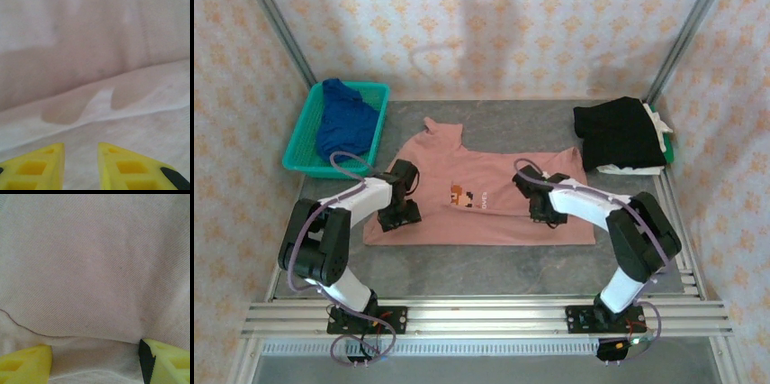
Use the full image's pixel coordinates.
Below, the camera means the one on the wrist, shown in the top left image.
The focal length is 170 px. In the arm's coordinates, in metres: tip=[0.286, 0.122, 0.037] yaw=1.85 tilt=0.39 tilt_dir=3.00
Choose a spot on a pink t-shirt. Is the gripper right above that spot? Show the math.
Pink t-shirt: pixel (71, 51)
Spot straight below the gripper: (76, 134)
Error right in the image ≈ -0.003 m
Error up in the image ≈ 0.058 m
Image right, in the arm's axes = (cos(yaw), sin(yaw)) = (cos(1.85), sin(1.85)) = (-0.276, 0.961)
Image up, in the arm's axes = (-sin(yaw), cos(yaw)) = (-0.961, -0.276)
Move = error right × image right + error up × image up = -0.003 × (-0.276, 0.961) + 0.058 × (-0.961, -0.276) = (-0.055, -0.019) m
New position = tip + move = (0.286, 0.122) + (-0.055, -0.019) = (0.231, 0.103) m
Length of the move = √((-0.055)² + (-0.019)²) = 0.058 m
Lined up (within 0.02 m)? 0.058 ≥ 0.02, so no
